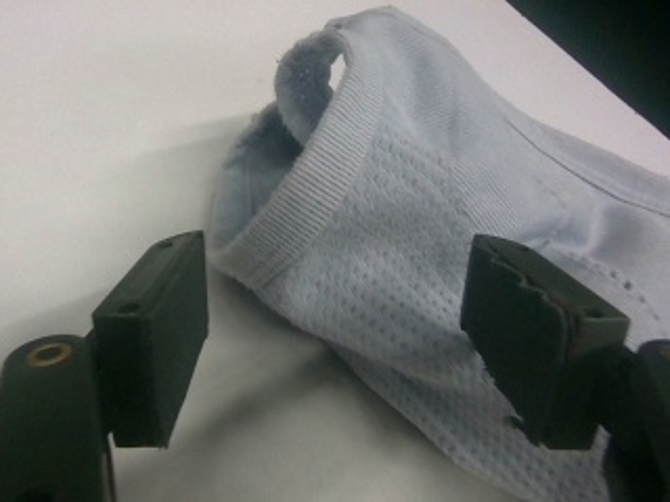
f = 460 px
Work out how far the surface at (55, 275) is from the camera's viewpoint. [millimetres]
130

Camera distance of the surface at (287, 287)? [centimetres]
11.6

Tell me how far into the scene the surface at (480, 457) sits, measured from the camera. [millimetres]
123

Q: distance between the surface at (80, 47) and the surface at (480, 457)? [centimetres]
21.4

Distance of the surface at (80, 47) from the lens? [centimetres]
18.5

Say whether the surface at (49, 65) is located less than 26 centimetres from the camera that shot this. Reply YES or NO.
YES

